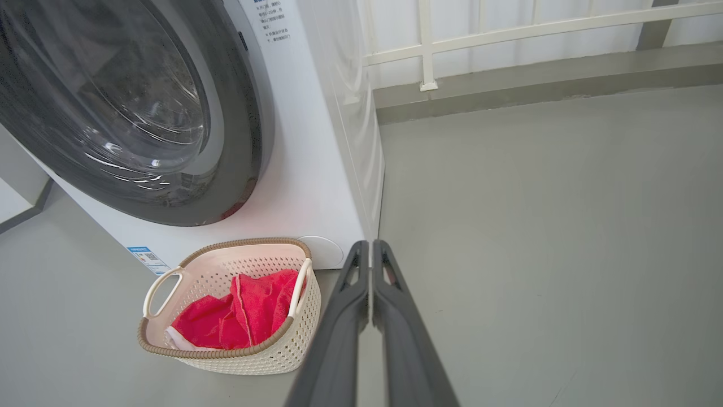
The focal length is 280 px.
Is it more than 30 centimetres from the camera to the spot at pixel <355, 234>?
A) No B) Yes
B

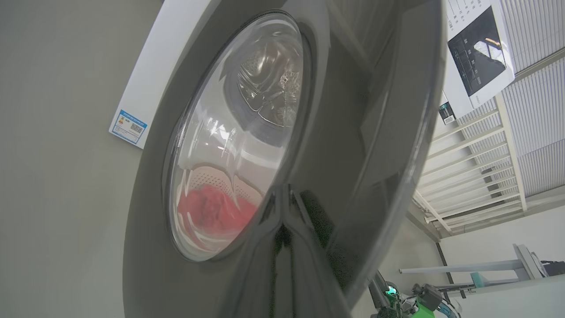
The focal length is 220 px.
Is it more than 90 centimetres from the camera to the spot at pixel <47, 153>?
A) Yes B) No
B

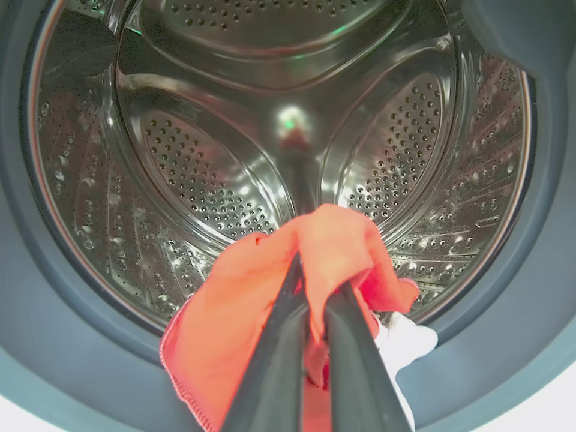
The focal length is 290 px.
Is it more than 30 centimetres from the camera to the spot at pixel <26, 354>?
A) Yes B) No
B

